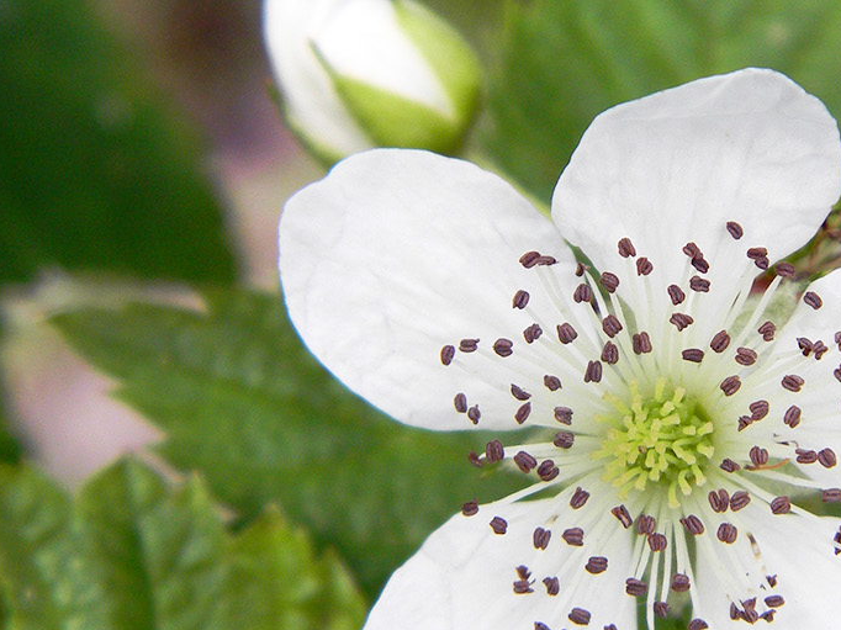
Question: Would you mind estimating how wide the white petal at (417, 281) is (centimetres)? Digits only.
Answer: 1.0

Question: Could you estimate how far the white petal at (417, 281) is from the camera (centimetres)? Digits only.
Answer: 7.8

